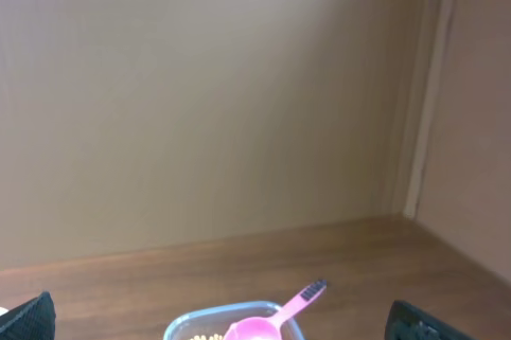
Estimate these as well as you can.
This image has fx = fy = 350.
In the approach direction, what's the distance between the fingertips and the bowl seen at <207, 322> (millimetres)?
Around 255 millimetres forward.
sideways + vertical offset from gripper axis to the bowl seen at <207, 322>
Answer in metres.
It's 0.020 metres to the left and 0.263 metres down.
